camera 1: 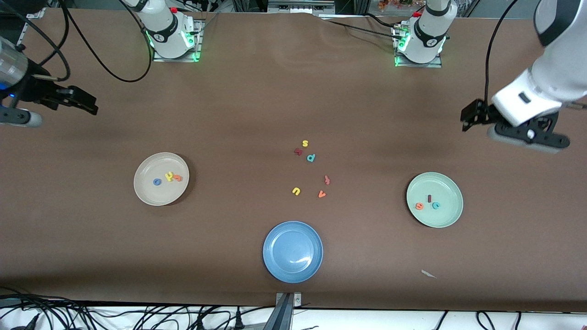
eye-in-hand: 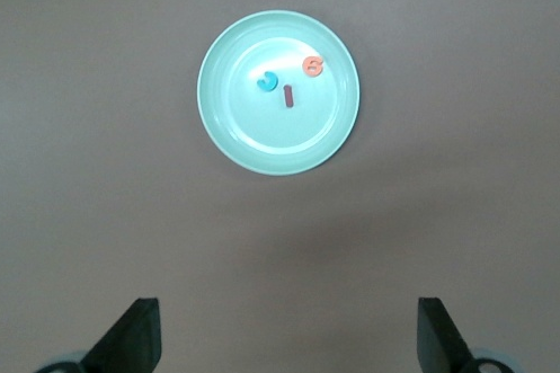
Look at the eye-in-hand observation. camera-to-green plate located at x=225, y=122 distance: 54.6 cm
